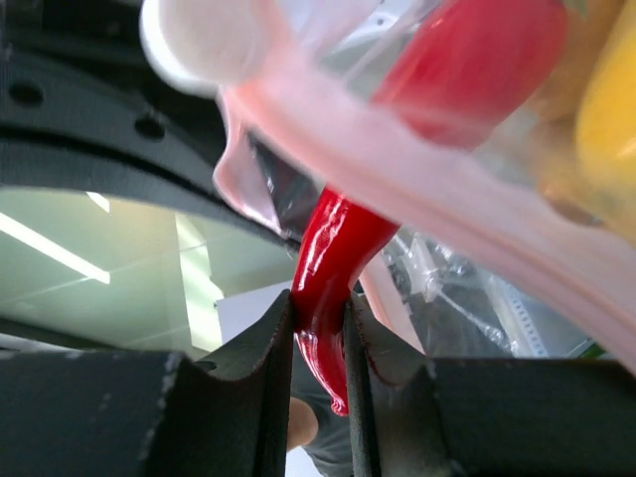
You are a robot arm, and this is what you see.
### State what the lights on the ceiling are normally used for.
They are used to light up the room.

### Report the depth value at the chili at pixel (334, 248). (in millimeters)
128 millimeters.

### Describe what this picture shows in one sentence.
A dark two-fingered gripper holds a shiny red chili-like item beside a translucent pinkish plastic edge, with other red and yellow items behind it and a ceiling with lights in the background.

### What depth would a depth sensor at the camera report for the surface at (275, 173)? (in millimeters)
It's about 142 millimeters away.

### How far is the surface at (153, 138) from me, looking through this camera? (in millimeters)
The camera is 135 millimeters from the surface at (153, 138).

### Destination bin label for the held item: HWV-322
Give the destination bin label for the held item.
HWV-322

